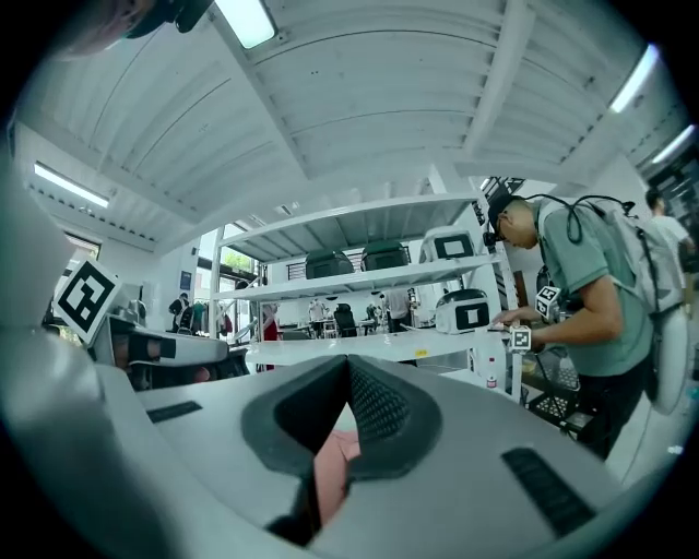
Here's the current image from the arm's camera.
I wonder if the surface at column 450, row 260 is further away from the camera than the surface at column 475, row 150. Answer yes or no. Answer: No
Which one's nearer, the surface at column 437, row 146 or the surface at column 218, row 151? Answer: surface at column 218, row 151
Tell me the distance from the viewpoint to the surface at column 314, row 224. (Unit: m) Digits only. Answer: 1.08
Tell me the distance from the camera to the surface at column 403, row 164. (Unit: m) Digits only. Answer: 1.54
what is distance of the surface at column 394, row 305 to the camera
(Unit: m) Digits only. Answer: 3.02
